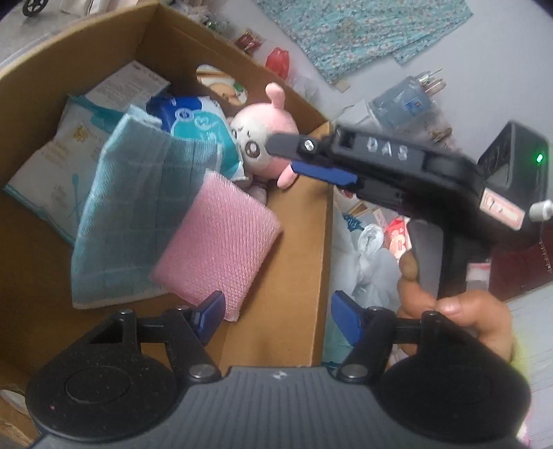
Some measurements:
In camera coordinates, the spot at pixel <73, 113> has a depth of 15.4 centimetres.
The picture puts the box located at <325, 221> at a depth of 20.9 centimetres.
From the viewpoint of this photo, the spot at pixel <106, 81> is 19.8 centimetres away.
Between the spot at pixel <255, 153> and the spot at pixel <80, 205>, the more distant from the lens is the spot at pixel <255, 153>.
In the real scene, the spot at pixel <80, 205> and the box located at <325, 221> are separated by 20.2 centimetres, point to point.
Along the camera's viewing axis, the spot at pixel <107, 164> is 13.9 centimetres out.
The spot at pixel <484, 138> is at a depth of 145.5 centimetres.
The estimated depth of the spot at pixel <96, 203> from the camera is 13.9 centimetres.
